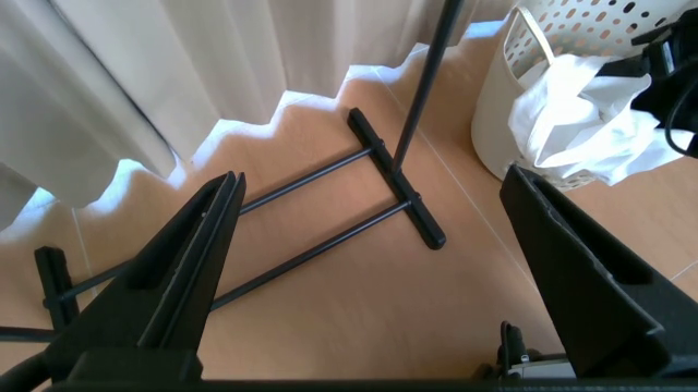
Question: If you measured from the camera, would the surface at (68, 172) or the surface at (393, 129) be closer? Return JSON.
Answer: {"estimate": "surface at (68, 172)"}

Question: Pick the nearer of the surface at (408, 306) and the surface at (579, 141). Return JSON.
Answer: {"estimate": "surface at (579, 141)"}

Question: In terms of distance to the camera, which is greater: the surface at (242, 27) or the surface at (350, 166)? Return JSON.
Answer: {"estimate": "surface at (350, 166)"}

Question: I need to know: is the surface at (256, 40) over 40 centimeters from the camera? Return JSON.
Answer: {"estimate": true}

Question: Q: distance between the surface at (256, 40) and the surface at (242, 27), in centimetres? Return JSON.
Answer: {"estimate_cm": 6.1}

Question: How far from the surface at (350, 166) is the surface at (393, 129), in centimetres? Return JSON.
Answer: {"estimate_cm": 15.8}

